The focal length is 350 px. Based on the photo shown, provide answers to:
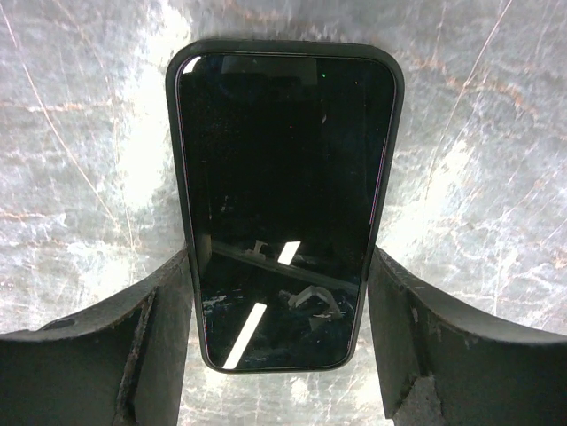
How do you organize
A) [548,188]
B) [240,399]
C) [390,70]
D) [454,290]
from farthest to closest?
[240,399], [454,290], [548,188], [390,70]

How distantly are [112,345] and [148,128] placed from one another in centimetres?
7.7

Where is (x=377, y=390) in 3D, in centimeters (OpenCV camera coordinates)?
(5.6, 11.0, 21.5)

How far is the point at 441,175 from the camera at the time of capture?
142 millimetres

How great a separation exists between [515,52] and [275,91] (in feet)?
0.28

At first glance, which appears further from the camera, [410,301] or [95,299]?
[95,299]

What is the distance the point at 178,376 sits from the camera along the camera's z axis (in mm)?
117

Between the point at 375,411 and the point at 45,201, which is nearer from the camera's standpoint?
the point at 45,201

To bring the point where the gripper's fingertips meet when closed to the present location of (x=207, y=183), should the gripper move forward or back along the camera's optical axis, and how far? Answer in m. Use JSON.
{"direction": "back", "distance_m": 0.021}

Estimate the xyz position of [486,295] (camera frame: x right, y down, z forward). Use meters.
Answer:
(0.104, 0.042, 0.180)

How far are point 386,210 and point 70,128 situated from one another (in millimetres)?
124

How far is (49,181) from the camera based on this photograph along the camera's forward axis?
12.9cm

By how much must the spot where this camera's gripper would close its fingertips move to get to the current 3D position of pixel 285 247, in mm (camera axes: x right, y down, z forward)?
(0, -5, -5)

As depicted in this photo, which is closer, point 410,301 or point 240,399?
point 410,301

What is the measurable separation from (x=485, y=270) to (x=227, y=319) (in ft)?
0.42

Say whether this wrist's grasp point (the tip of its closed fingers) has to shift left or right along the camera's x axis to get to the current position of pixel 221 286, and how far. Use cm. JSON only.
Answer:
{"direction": "left", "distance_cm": 2.8}

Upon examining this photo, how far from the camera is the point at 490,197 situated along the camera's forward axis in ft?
0.49

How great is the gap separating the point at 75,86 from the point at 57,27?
0.02 metres

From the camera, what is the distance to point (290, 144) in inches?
4.88

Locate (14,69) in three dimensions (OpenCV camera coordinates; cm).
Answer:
(-8.7, -4.6, 10.9)

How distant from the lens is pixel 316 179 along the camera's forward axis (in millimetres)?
131

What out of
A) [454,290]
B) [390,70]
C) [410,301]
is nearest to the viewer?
[410,301]

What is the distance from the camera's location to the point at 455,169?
0.462 ft

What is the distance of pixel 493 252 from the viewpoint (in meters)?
0.17

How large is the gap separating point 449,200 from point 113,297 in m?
0.13

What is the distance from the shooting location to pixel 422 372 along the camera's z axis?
0.289 feet

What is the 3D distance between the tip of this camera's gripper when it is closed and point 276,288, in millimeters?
15
